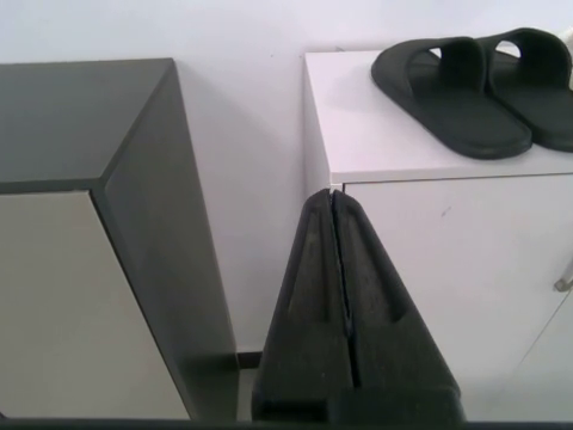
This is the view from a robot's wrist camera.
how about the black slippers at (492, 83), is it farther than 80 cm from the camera no
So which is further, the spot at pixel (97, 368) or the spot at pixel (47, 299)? the spot at pixel (97, 368)
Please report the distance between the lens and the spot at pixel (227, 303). about 79.4 cm
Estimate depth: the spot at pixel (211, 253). about 65.6 cm
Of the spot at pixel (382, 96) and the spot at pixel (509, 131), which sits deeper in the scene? the spot at pixel (382, 96)
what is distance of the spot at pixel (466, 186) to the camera about 29.0 cm
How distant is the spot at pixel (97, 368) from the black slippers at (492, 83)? about 50.3 cm
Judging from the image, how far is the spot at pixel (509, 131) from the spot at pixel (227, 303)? about 62.6 cm
